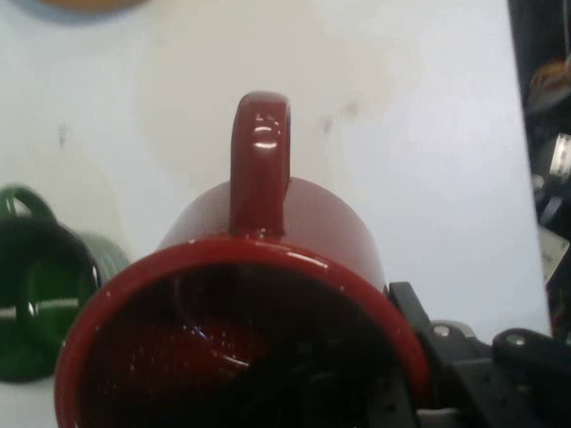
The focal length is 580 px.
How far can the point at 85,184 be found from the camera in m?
0.40

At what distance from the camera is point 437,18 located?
1.265 feet

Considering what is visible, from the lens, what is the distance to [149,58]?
1.305ft

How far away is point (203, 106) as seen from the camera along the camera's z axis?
0.39m

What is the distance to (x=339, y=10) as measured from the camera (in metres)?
0.39

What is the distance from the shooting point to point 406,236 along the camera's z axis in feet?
1.23

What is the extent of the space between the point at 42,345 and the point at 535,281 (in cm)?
31.3

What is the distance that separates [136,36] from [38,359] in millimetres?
220

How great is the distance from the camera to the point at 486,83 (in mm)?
380

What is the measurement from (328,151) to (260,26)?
97 mm

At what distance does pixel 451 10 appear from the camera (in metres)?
0.39

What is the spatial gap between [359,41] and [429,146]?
0.273 ft

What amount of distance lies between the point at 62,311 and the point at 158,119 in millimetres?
142

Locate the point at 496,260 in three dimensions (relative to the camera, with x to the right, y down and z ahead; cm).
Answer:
(13.3, 3.0, 37.1)

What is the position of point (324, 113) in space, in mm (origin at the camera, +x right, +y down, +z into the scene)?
(26, -67, 386)

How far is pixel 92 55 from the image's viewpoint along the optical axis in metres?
0.40

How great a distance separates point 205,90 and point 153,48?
4.6 centimetres

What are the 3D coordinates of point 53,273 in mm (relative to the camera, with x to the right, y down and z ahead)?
(-151, 39, 382)
